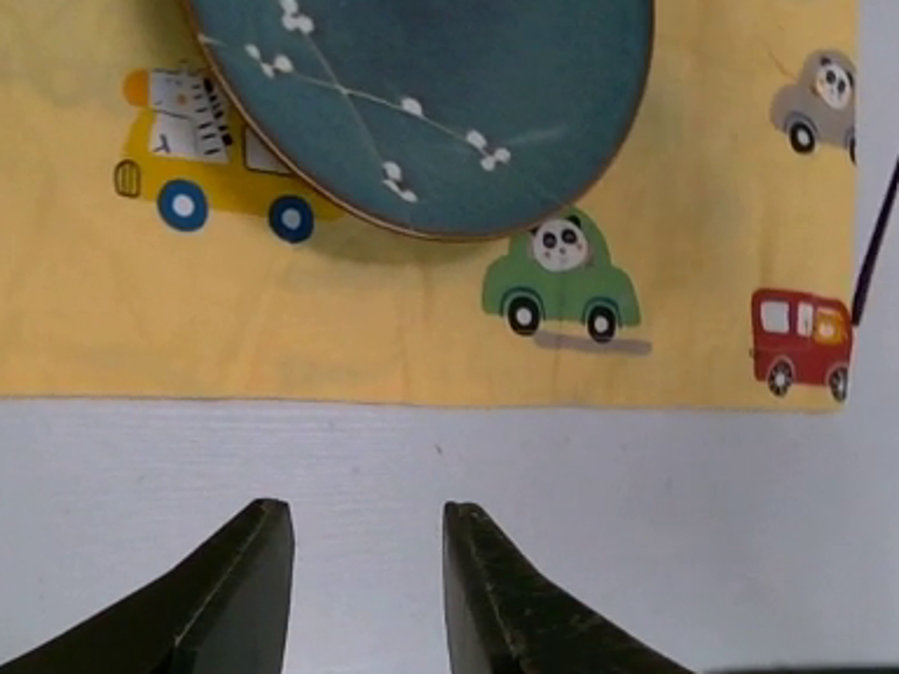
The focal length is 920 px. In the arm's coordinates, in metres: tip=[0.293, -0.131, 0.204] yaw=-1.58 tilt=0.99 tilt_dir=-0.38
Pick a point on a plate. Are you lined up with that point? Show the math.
Plate: at (420, 17)
Spot straight below the gripper: (114, 470)
Gap right in the picture ≈ 0.117 m
Gap up in the picture ≈ 0.177 m
Picture right, in the arm's axes = (cos(yaw), sin(yaw)) = (cos(-1.58), sin(-1.58)) = (-0.009, -1.000)
Picture up, in the arm's axes = (-sin(yaw), cos(yaw)) = (1.000, -0.009)
Move = gap right × picture right + gap up × picture up = 0.117 × (-0.009, -1.000) + 0.177 × (1.000, -0.009) = (0.176, -0.119) m
Goal = tip + move = (0.293, -0.131) + (0.176, -0.119) = (0.469, -0.250) m
Length of the move = √(0.176² + (-0.119)²) = 0.212 m
Lined up (within 0.02 m)? 0.212 ≥ 0.02, so no
